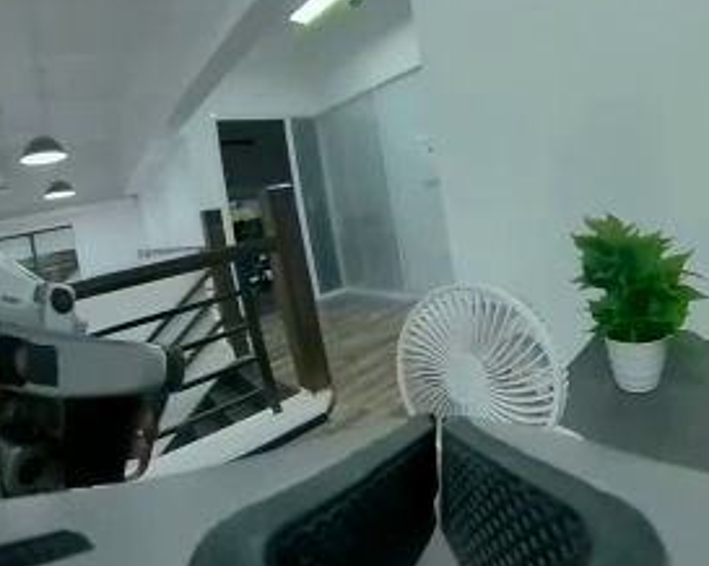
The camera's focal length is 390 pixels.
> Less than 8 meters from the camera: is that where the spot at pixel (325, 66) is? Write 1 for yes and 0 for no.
1
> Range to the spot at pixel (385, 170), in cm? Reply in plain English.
In this image, the depth of the spot at pixel (385, 170) is roughly 399.8 centimeters.
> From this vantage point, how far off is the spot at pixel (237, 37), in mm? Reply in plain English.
Looking through the camera, the spot at pixel (237, 37) is about 1949 millimeters away.
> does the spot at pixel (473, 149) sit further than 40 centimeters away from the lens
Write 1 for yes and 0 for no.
1
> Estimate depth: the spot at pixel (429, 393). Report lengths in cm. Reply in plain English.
The spot at pixel (429, 393) is at a depth of 33.1 centimeters.
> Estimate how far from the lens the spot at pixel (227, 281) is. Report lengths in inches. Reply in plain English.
Looking through the camera, the spot at pixel (227, 281) is about 129.0 inches away.
